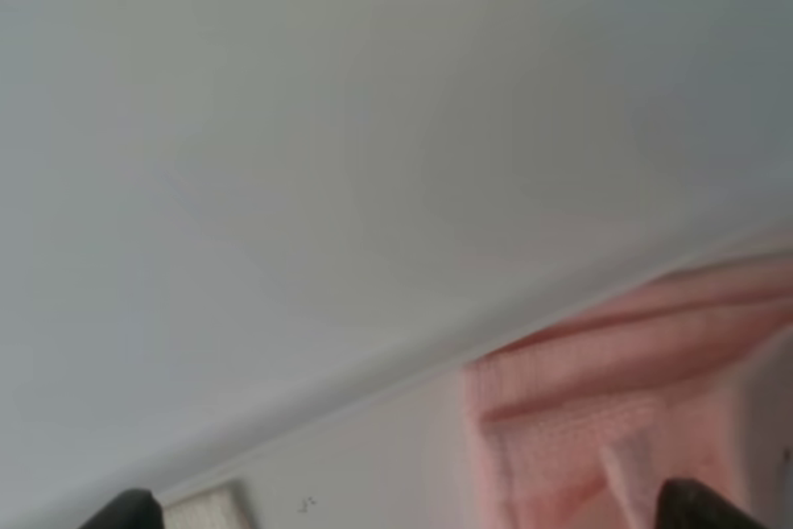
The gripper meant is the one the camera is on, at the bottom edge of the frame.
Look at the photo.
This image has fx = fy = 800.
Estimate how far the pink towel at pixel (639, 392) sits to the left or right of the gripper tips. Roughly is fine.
69 millimetres right
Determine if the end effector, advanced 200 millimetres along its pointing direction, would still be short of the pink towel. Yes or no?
no
